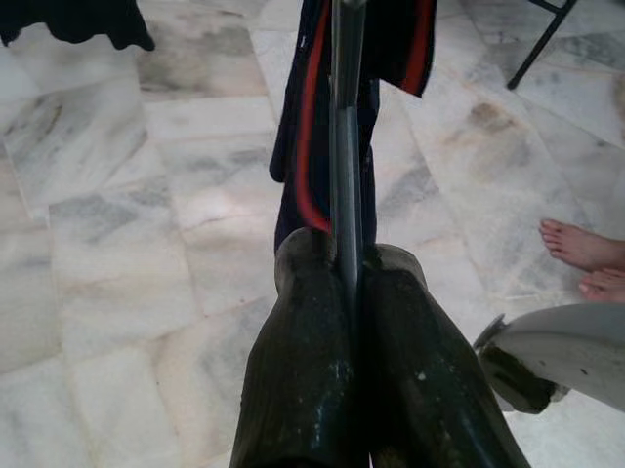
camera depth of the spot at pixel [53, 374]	74.8cm.
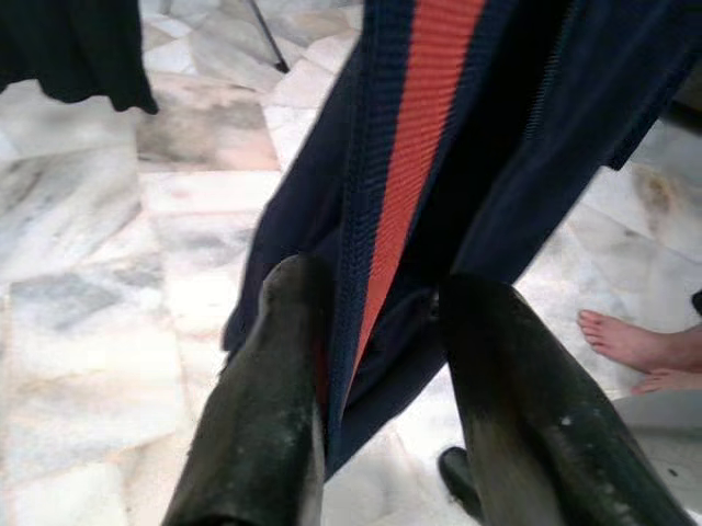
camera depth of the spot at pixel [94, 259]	85.0cm.
